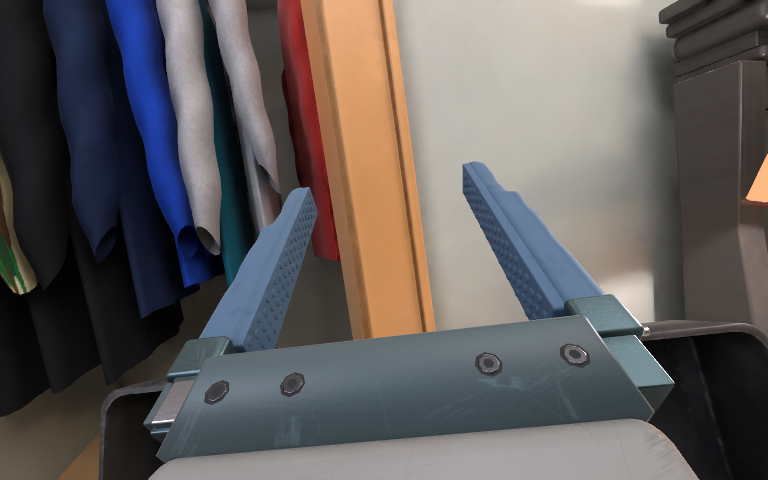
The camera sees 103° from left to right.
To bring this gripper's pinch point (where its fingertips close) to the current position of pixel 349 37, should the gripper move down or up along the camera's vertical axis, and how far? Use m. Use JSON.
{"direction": "up", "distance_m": 0.270}

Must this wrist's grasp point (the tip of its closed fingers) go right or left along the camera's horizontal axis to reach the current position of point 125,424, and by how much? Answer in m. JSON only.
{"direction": "left", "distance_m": 0.177}

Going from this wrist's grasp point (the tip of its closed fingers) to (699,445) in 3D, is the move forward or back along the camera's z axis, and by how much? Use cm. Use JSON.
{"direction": "forward", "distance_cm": 3.9}

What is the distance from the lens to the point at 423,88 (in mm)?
505

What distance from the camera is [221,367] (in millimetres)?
64

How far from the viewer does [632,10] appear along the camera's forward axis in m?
0.64

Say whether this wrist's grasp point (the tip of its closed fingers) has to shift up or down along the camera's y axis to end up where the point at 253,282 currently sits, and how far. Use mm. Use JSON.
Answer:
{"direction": "down", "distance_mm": 42}

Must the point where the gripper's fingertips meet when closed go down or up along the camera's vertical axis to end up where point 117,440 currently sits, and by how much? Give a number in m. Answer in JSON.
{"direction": "down", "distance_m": 0.159}

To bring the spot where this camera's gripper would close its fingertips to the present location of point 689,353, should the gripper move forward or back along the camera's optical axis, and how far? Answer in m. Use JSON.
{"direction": "forward", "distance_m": 0.046}

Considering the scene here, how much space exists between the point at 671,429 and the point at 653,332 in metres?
0.09

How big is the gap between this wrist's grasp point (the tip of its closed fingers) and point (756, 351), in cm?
22.7

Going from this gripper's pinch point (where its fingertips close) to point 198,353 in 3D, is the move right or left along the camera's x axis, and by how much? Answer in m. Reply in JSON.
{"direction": "left", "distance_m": 0.049}

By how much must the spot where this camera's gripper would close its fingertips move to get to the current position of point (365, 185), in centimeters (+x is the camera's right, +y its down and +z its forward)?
(-3.0, -5.5, 29.9)

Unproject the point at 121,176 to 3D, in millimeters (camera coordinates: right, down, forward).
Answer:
(-483, -117, 562)

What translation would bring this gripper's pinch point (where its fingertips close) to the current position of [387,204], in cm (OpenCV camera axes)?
(0.4, -2.8, 31.1)

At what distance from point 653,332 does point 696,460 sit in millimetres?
114

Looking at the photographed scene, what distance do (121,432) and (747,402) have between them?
1.288 ft

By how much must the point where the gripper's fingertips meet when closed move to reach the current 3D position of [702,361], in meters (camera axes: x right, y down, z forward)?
(0.213, 0.110, 0.040)

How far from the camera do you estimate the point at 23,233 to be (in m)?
0.46

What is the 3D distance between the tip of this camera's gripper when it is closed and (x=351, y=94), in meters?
0.35
